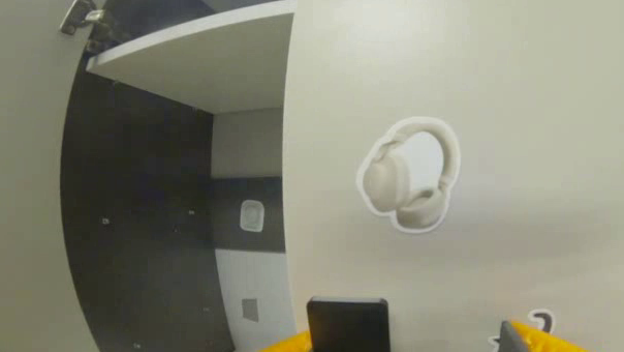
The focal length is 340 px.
Prompt: please estimate depth for point [332, 231]
(in mm)
Response: 140 mm

Prompt: how far point [382, 177] from point [496, 248]
(in mm)
Response: 61 mm

Prompt: Compute the depth of point [496, 248] in camera coordinates. (in mm)
Response: 121 mm

Prompt: dist point [332, 231] to point [594, 189]? (in mm)
Response: 123 mm

Prompt: Give me the depth of point [382, 177]. (in mm)
Response: 134 mm

Prompt: Please report the distance between the lens and point [594, 189]. (in mm)
Response: 108 mm

Prompt: Where along the depth axis is point [374, 38], counting from the camera? (in mm)
Response: 138 mm

Prompt: How far does the camera sit from point [422, 325]? (in mm)
Response: 128 mm

